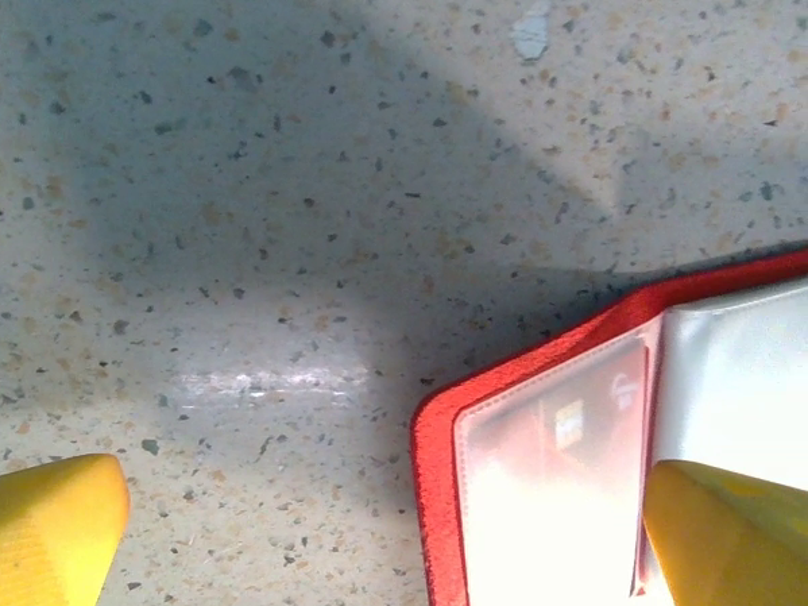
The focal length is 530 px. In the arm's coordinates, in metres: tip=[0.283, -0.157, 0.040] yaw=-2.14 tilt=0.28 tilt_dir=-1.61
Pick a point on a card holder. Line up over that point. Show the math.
Card holder: pixel (538, 497)
Spot straight below the gripper: (352, 399)
Offset right in the picture: about 0.047 m
Offset up in the picture: about -0.031 m
Picture right, in the arm's axes = (cos(yaw), sin(yaw)) = (cos(-2.14), sin(-2.14)) = (-0.539, -0.842)
Picture up, in the arm's axes = (-sin(yaw), cos(yaw)) = (0.842, -0.539)
Move = offset right * picture right + offset up * picture up = 0.047 * (-0.539, -0.842) + (-0.031) * (0.842, -0.539) = (-0.051, -0.023) m
Goal = tip + move = (0.283, -0.157) + (-0.051, -0.023) = (0.232, -0.180) m
Distance to move = sqrt((-0.051)^2 + (-0.023)^2) = 0.056 m
Lined up already (within 0.02 m)? 0.056 >= 0.02, so no
